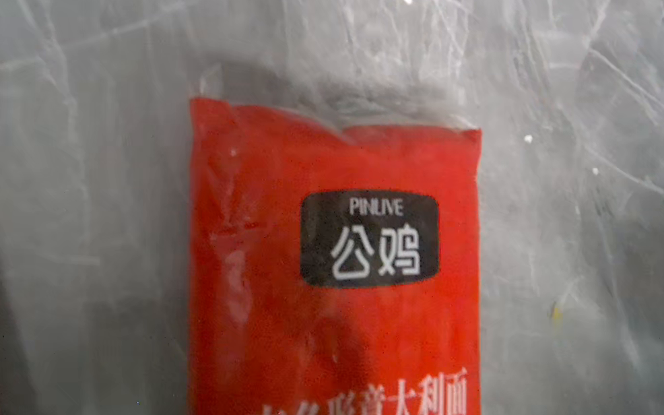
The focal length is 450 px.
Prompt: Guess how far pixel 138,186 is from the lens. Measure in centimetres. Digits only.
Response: 11.1

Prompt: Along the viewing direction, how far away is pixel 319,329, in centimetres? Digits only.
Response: 10.8

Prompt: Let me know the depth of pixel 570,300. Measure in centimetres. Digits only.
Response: 18.7

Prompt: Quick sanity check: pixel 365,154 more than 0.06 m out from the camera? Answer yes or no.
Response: yes

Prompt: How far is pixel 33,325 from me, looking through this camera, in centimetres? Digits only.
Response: 9.9

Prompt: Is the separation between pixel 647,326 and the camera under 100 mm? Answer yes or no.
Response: no

